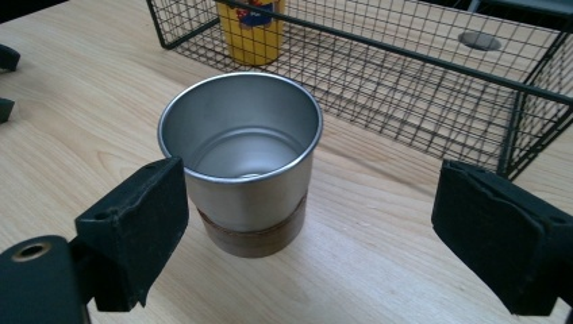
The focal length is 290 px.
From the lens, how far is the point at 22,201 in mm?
210

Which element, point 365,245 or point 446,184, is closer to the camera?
point 446,184

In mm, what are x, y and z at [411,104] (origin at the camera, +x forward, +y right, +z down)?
(276, 118, -54)

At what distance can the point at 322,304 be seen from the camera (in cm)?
16.5

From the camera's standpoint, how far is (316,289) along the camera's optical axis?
6.72 inches

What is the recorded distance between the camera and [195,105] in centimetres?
16.4

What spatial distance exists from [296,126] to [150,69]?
0.750 feet

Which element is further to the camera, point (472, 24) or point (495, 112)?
point (472, 24)

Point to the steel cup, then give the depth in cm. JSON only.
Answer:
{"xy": [242, 158], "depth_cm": 20.1}

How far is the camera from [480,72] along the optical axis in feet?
0.57

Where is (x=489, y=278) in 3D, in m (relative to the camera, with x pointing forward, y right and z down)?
(0.070, 0.049, 0.028)

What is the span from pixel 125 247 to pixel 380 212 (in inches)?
6.91

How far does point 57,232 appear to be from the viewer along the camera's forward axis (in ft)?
0.64

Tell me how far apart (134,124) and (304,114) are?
179 millimetres

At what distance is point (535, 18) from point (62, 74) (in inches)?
85.60

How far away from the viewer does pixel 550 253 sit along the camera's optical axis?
0.187 feet

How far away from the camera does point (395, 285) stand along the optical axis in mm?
172

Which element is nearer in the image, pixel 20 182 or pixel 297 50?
pixel 20 182
